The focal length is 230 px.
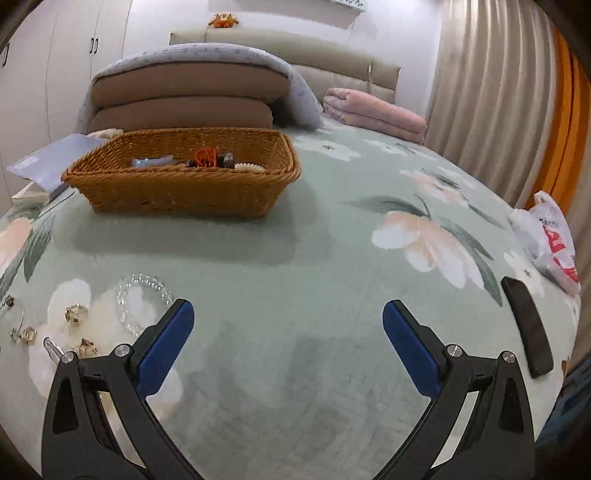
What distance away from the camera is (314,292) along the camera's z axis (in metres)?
0.180

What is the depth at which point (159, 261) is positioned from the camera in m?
0.178

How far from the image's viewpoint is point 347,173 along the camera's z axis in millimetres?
425

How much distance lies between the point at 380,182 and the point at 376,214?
5.93 inches

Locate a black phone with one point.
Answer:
[527,324]

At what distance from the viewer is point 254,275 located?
185mm

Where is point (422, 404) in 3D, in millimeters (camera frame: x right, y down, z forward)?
(92, 115, 104)

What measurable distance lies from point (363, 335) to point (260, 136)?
1.027 ft

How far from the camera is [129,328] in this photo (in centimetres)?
12.3

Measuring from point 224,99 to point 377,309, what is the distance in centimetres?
66.7

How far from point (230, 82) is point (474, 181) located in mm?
1131

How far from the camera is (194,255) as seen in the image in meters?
0.191

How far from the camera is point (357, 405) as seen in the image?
10.7 cm

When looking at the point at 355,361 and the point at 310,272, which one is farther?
the point at 310,272

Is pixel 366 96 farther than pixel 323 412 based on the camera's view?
Yes

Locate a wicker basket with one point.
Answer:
(177,194)

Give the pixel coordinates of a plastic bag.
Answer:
(550, 235)

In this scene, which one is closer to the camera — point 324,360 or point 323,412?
point 323,412

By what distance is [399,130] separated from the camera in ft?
3.978

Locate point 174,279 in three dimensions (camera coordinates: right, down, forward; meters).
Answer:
(-0.092, 0.035, 0.166)

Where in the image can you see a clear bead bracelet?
(142, 298)

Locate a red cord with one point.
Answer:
(205, 155)
